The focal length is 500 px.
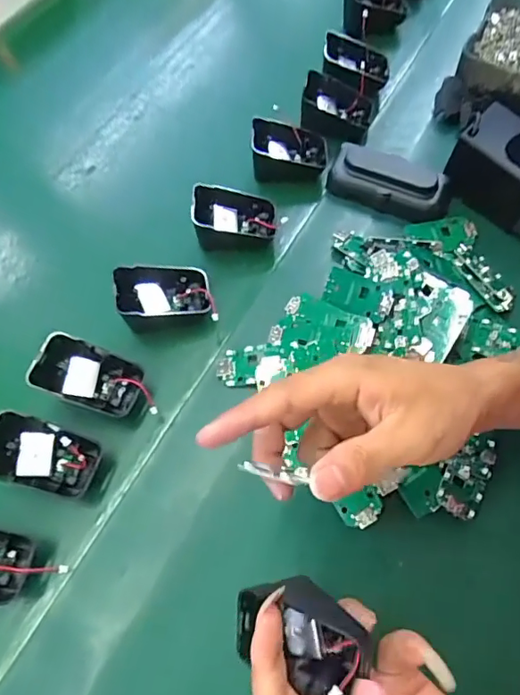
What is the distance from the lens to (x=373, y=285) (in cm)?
37.8

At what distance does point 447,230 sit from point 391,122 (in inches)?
5.36

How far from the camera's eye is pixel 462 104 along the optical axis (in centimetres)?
48.7

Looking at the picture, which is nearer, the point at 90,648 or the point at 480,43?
the point at 90,648

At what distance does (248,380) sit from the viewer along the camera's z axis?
37.6 cm

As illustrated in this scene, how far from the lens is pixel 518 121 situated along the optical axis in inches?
16.48

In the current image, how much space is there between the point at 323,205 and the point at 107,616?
1.192ft

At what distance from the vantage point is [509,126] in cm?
41.5

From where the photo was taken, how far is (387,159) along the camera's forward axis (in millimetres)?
452

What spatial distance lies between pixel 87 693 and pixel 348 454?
219 mm

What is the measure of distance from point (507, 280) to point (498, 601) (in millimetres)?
261

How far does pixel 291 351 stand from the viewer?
37.4 centimetres

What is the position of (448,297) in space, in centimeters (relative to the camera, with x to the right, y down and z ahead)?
(14.4, -3.8, 36.7)

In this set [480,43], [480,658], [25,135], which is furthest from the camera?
[25,135]

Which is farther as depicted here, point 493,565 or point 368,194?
point 368,194

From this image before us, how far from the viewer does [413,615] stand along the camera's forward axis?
0.31 meters

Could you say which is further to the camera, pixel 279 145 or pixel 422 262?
pixel 279 145

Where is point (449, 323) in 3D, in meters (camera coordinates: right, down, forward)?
(0.144, -0.017, 0.363)

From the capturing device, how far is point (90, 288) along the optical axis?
0.67 m

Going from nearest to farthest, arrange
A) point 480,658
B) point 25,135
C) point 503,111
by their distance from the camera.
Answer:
point 480,658
point 503,111
point 25,135

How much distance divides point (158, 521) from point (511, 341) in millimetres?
297

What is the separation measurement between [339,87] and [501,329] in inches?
11.24

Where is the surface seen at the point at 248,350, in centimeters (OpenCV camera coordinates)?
(-0.6, 0.4, 38.5)
